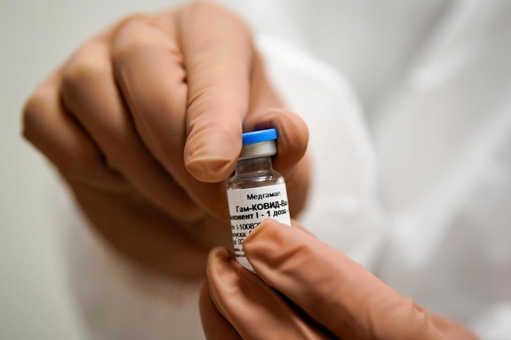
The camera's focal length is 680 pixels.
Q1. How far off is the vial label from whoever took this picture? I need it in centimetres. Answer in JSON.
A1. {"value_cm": 17.8}

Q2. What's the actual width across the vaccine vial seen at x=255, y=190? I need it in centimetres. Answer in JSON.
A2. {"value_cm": 1.6}

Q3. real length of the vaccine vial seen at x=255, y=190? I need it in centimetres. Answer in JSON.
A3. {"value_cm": 3.7}

